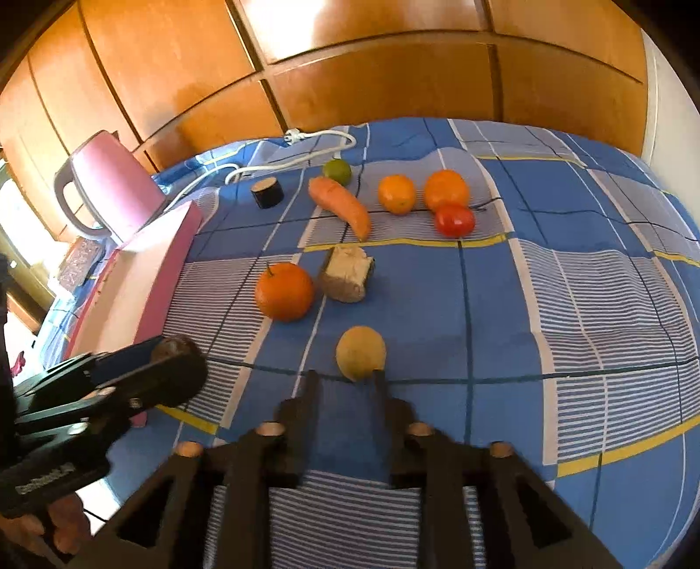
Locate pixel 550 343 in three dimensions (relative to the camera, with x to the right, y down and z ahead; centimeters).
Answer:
(11.2, 2.1, 11.4)

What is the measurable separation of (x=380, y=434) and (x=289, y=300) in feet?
0.329

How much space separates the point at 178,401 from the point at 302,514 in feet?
0.266

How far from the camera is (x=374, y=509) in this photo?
95 millimetres

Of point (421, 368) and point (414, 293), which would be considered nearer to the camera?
point (421, 368)

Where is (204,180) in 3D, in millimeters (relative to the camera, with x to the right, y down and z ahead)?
(-268, -238, 429)

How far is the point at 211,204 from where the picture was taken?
332 mm

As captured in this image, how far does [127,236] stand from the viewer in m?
0.379

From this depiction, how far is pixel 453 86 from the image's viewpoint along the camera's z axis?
0.302 m

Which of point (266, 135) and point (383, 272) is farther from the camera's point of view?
point (266, 135)

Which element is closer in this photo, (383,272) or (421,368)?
(421,368)

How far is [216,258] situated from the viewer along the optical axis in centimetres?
25.4

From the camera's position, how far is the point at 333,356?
15.2 cm

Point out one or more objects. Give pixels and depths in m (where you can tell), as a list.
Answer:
- big orange [285,296]: 0.158 m
- cut brown chunk [346,274]: 0.156 m
- dark cylinder [267,193]: 0.275 m
- small yellow-green fruit [362,352]: 0.126 m
- tomato [455,219]: 0.176 m
- white cable [292,136]

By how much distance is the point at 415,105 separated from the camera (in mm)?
347

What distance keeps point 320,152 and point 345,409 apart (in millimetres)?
325

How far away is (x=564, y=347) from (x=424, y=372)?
82 millimetres

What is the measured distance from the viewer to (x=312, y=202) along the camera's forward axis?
269mm
